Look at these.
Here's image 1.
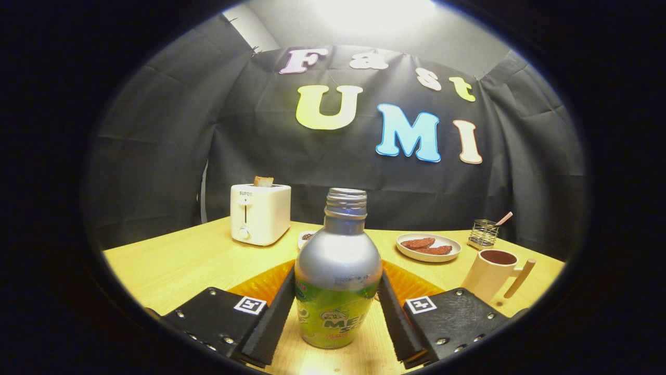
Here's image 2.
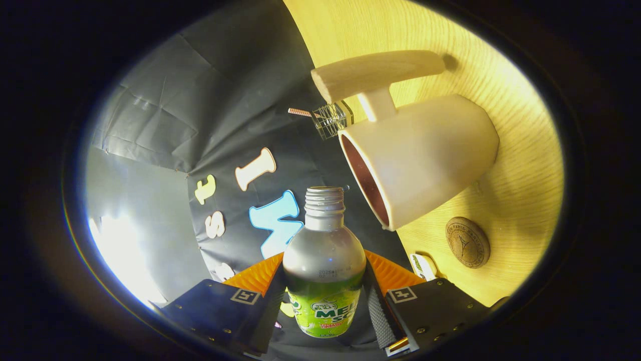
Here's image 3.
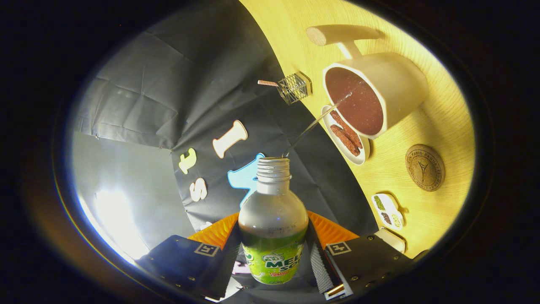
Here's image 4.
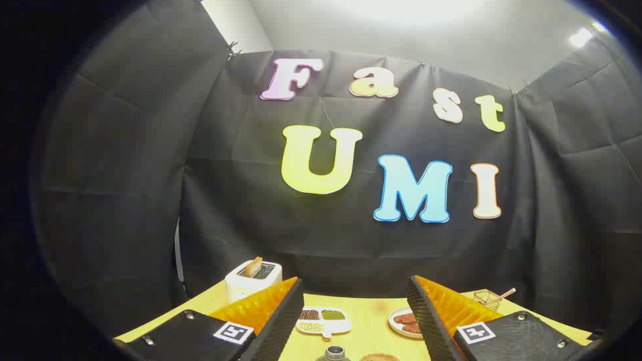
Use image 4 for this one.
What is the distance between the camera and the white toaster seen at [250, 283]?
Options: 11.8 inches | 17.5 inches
17.5 inches
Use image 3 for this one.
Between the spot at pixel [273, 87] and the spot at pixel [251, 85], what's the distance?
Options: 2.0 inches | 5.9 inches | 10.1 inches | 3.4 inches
5.9 inches
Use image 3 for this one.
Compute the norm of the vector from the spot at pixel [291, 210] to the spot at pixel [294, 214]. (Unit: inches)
0.2 inches
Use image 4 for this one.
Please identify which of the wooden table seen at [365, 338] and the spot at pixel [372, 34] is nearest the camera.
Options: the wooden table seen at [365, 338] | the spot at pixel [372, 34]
the wooden table seen at [365, 338]
